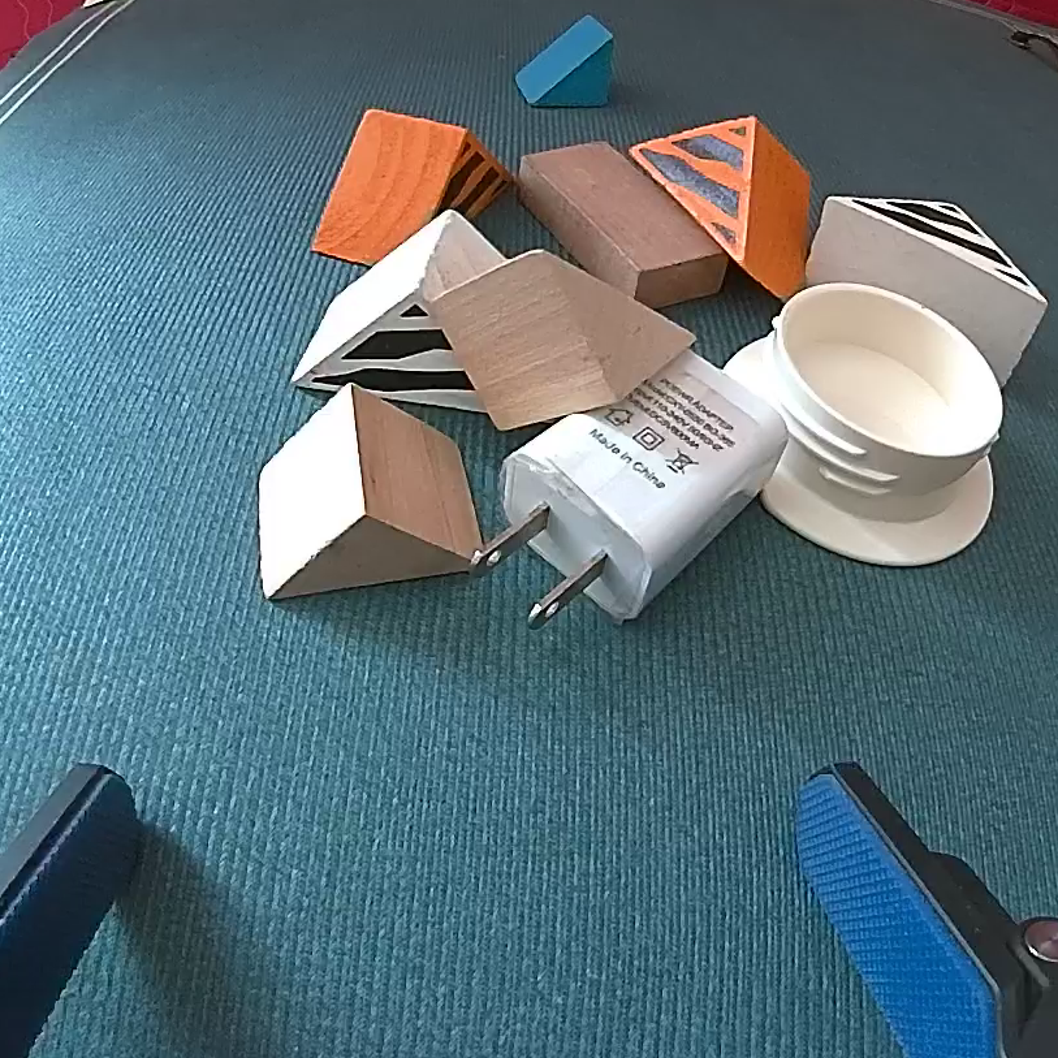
### So in this shot, is the white two-prong wall charger right or left of the teal ribbed table cover near (467,732)?
right

### If someone slid the teal ribbed table cover near (467,732) over to the small blue wedge near (568,64), would it travel up or down in the frame?
up

### The direction from the small blue wedge near (568,64) to the brown wooden block near (617,237) in the image: down or up?
down

### Toward the white two-prong wall charger, does the small blue wedge near (568,64) need to move up or down in the image?
down

